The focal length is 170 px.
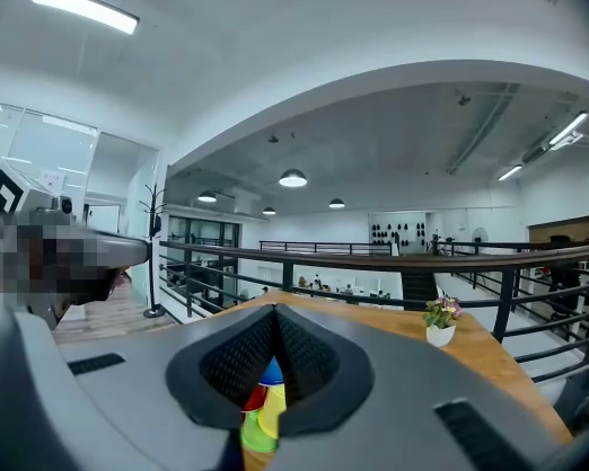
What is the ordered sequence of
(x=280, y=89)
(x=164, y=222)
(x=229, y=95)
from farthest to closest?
(x=164, y=222), (x=229, y=95), (x=280, y=89)

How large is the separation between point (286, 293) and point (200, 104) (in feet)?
8.885

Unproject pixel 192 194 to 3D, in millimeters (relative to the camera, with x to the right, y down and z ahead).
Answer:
(-3240, -1298, 4785)

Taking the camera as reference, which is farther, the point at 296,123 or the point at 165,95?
the point at 296,123

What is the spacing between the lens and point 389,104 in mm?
2278

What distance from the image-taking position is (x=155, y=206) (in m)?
1.790

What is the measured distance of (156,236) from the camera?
1.843 meters

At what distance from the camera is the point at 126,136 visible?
1415 millimetres

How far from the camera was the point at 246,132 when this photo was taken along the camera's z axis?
144.6cm

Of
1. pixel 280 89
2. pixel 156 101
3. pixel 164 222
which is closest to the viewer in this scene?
pixel 280 89

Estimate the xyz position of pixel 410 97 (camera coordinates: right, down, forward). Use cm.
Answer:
(194.0, -218.1, 202.4)

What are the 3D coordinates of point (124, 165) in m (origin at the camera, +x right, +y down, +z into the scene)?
(-4.173, -1.711, 2.846)

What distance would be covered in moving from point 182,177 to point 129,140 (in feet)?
10.679

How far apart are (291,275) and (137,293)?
9.353ft

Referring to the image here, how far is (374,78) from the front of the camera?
0.806m

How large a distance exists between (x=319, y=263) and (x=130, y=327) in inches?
87.26

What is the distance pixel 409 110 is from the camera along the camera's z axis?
7.680 ft

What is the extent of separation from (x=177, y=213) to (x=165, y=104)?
3610mm

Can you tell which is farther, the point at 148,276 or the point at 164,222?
the point at 164,222

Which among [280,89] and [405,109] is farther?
[405,109]

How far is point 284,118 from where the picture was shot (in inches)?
50.31

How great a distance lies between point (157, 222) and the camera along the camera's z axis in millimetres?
1769

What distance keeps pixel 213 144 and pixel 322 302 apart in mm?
1871
